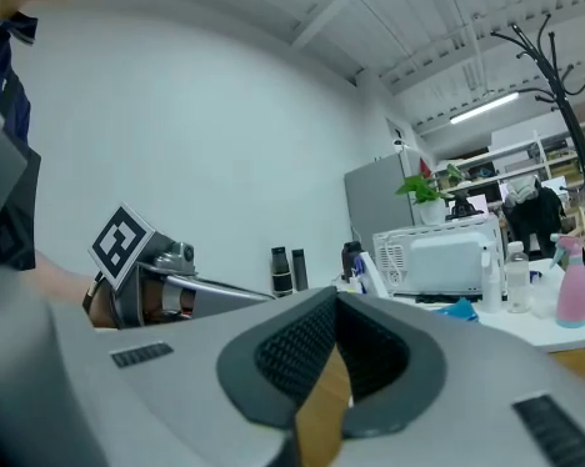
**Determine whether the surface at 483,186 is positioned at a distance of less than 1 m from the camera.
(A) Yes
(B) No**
B

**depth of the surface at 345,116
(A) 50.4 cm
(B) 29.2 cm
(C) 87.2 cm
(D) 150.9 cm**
D

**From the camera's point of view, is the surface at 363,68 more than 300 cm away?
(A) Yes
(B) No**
B

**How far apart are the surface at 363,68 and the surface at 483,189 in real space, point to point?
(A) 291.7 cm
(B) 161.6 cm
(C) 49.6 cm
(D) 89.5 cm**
A

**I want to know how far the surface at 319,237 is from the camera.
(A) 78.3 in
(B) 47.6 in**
B

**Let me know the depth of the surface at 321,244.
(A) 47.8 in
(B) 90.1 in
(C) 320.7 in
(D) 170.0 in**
A

